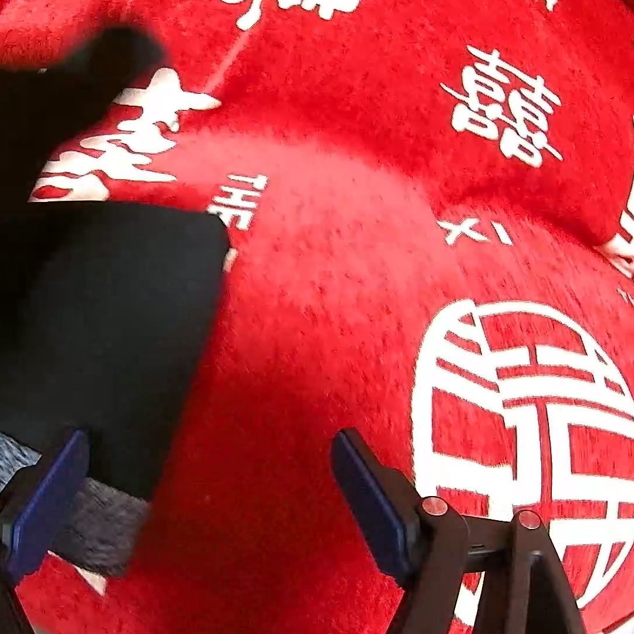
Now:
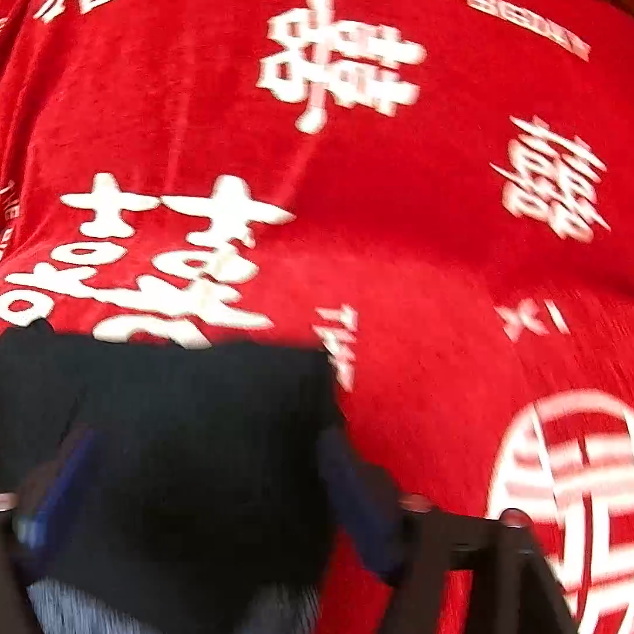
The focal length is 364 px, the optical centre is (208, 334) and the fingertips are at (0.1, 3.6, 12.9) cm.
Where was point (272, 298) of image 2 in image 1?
[184, 164]
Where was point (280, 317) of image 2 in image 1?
[187, 177]
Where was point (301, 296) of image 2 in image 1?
[214, 165]
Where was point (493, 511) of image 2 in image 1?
[422, 383]
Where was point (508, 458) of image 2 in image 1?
[439, 336]
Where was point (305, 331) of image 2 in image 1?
[209, 187]
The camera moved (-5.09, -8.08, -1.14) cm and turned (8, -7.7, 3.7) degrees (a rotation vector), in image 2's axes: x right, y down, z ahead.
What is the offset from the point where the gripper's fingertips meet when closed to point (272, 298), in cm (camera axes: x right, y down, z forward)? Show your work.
In image 1: (184, 164)
Lens distortion: too large to triangulate
Estimated depth ≈ 35.2 cm
Right of the camera = (x − centre x) × depth ÷ focal length = (272 − 208) × 35.2 ÷ 364 = 6.2 cm
Down from the camera = (y − centre y) × depth ÷ focal length = (298 − 334) × 35.2 ÷ 364 = -3.5 cm
Offset = (right, down, depth) − fingertips = (6.2, -3.5, 35.2) − (0.1, 3.6, 12.9) = (6.1, -7.1, 22.3) cm
Between the fingers? no
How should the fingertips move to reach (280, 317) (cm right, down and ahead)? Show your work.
In image 1: (187, 177)
Lens distortion: too large to triangulate
Estimated depth ≈ 32.9 cm
Right of the camera = (x − centre x) × depth ÷ focal length = (280 − 208) × 32.9 ÷ 364 = 6.5 cm
Down from the camera = (y − centre y) × depth ÷ focal length = (317 − 334) × 32.9 ÷ 364 = -1.5 cm
Offset = (right, down, depth) − fingertips = (6.5, -1.5, 32.9) − (0.1, 3.6, 12.9) = (6.4, -5.1, 20.0) cm
Between the fingers? no
